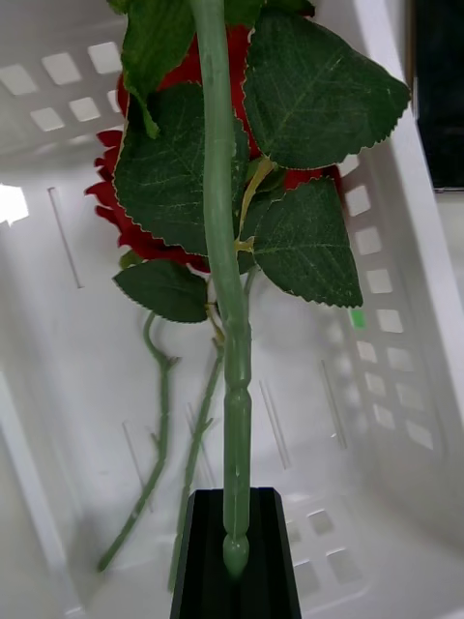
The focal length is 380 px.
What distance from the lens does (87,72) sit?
0.705 feet

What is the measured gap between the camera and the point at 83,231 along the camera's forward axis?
270 mm

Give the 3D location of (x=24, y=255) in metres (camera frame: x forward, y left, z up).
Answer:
(0.267, 0.143, 0.039)

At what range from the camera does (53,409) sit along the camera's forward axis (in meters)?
0.274

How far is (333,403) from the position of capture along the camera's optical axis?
290 mm

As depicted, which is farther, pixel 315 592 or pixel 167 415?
pixel 167 415

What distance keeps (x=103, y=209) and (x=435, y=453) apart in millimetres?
257

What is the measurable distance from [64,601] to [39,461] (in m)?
0.095

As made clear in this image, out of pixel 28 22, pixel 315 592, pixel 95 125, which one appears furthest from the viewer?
pixel 95 125

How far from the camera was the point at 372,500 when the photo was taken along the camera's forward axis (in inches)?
10.92

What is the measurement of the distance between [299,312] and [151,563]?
0.220 m

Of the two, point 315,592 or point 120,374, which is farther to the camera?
point 120,374

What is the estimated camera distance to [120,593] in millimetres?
264

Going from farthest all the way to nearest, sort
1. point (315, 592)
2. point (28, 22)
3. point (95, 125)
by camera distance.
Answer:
point (95, 125) > point (315, 592) > point (28, 22)

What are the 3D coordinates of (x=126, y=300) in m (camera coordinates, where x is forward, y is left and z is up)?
(0.274, 0.073, 0.008)

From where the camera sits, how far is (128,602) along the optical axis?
0.836 feet

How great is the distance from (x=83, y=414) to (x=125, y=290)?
122mm

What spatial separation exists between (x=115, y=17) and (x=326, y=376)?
257mm

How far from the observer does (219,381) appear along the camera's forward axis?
0.282 meters

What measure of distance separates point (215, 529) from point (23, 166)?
0.271 meters

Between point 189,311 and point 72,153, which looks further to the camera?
point 72,153

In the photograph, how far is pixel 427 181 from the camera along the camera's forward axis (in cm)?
19.0

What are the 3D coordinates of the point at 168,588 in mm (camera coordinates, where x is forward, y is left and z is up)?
(259, 40, -192)
